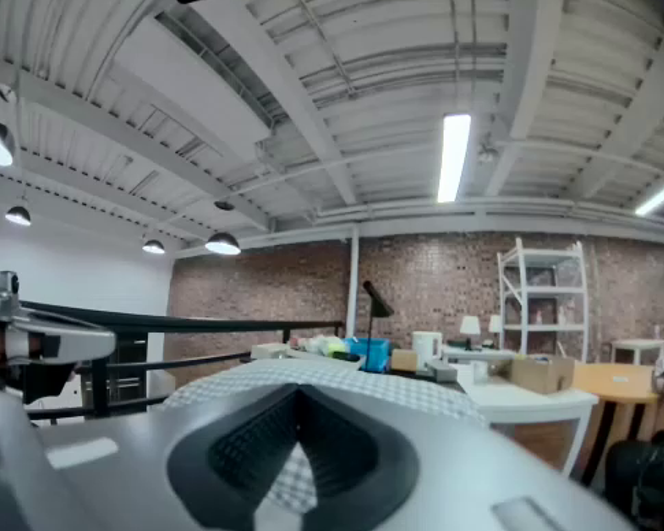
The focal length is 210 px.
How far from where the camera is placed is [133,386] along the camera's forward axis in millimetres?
3632

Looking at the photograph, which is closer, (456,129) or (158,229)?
(456,129)

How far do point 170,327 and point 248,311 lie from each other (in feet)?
11.113

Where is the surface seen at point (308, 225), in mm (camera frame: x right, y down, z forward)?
(-439, -787, 3959)

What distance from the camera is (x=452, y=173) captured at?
176.9 centimetres

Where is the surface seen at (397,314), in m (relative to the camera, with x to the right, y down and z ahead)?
(0.975, 0.697, 2.962)

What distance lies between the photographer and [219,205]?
8.500 ft

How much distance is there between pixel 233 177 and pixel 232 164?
0.953ft

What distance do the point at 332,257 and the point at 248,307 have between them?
2.020 m

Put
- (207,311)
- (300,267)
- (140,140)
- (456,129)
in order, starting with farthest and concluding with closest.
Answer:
1. (207,311)
2. (300,267)
3. (140,140)
4. (456,129)

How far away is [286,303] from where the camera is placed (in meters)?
3.658

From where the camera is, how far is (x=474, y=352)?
6.167ft

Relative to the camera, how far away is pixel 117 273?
3.683 m

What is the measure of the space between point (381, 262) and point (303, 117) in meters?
2.279

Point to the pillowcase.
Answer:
(311,371)

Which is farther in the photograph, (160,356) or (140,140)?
(160,356)

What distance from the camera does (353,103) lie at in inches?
68.91

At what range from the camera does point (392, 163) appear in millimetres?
2559
